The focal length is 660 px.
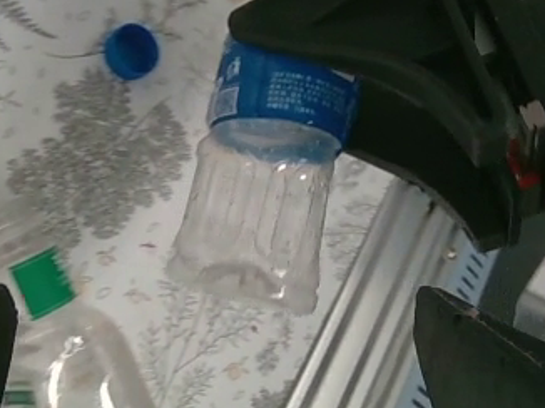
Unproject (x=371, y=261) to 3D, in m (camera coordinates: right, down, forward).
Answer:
(0.071, 0.042, 0.486)

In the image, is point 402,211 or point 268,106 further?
point 402,211

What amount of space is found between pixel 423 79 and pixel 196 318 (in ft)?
0.749

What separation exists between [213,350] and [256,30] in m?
0.213

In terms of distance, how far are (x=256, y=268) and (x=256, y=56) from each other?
8.4cm

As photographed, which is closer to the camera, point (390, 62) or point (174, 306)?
point (390, 62)

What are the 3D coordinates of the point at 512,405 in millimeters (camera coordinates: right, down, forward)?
(36, 31, 103)

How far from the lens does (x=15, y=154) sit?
334 mm

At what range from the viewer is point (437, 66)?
221 mm

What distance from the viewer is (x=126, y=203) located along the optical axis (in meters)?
0.371

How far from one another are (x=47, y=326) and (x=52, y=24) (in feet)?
0.542

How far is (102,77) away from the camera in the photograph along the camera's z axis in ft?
1.208

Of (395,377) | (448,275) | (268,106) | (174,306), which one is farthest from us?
(448,275)

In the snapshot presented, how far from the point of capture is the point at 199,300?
1.296ft

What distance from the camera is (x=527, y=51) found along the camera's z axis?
22.3 centimetres

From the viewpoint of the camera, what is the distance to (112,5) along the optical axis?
14.80 inches

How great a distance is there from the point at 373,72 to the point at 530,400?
15.5 centimetres

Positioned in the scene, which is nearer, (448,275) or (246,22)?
(246,22)

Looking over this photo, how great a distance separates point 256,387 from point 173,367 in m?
0.063

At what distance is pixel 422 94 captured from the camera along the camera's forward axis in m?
0.220

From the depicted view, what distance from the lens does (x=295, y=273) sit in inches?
10.40

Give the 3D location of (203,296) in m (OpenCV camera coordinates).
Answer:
(-0.043, 0.057, 0.397)

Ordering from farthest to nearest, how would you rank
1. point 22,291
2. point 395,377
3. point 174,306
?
point 395,377
point 174,306
point 22,291
